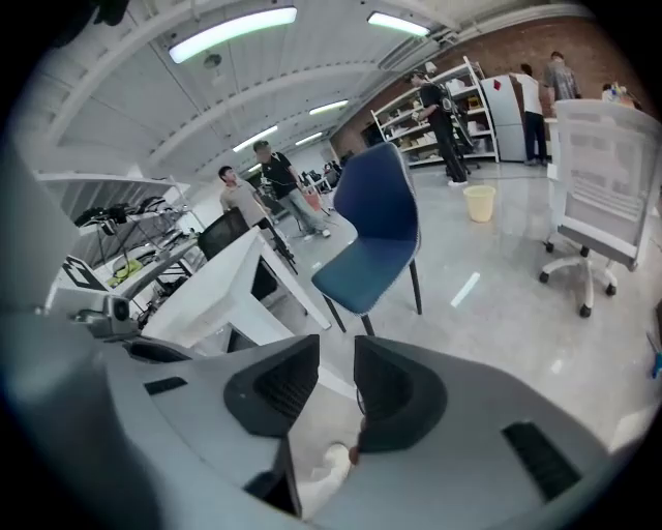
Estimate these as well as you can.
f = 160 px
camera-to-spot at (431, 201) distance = 180.1 cm
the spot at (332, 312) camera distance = 85.6 cm
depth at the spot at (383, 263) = 61.6 cm
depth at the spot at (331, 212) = 358.7 cm
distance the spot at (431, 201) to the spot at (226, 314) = 230.6 cm
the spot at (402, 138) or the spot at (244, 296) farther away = the spot at (402, 138)
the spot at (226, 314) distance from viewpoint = 22.6 cm
